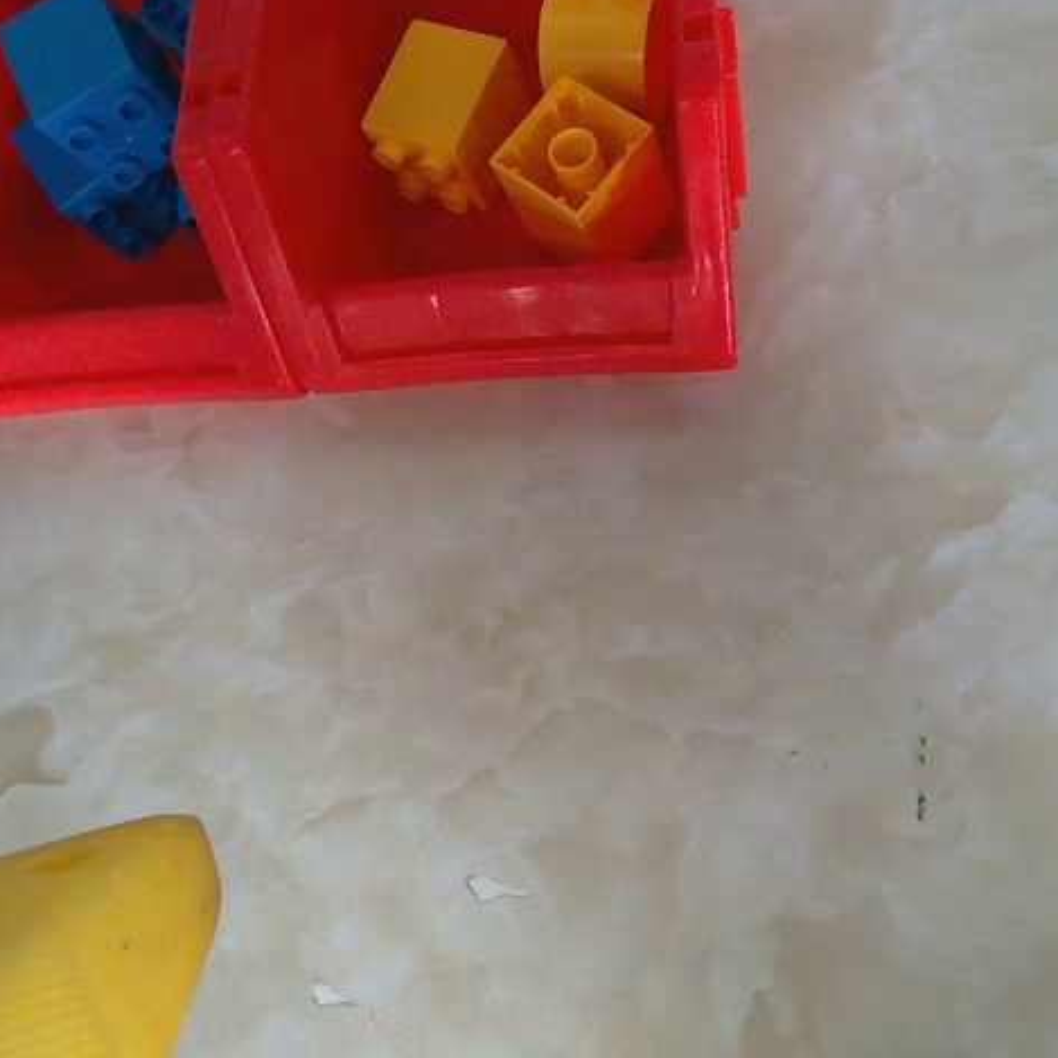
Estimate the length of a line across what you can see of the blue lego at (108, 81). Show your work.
True span ≈ 4.1 cm
Opposite edges: (36, 128), (160, 49)
Span in pixels = √((160 - 36)² + (128 - 49)²) = 147 px
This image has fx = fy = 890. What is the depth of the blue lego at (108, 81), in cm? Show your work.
Distance from the camera = focal length · true span / span in pixels = 890 · 4.1 / 147 = 24.8 cm
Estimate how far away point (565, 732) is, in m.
0.241
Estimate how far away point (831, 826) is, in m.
0.224
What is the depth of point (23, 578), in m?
0.282
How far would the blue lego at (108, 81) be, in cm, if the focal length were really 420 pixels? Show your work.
Distance from the camera = focal length · true span / span in pixels = 420 · 4.1 / 147 = 11.7 cm
